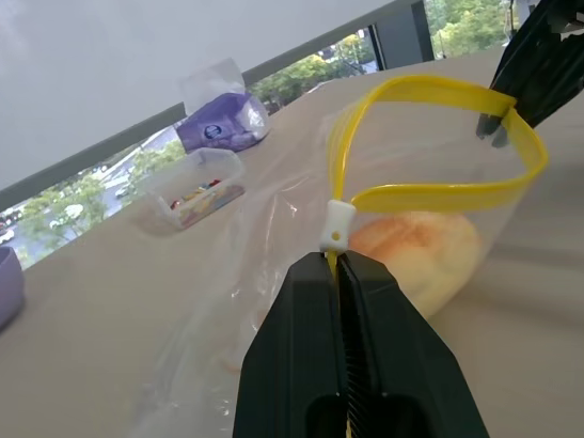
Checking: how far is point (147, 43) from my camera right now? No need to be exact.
28 in
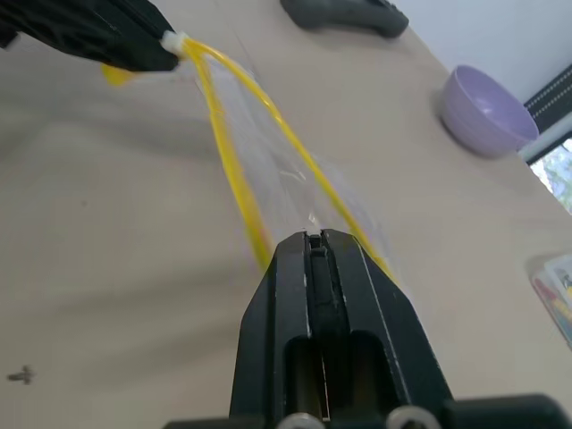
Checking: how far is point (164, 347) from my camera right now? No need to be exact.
7 in
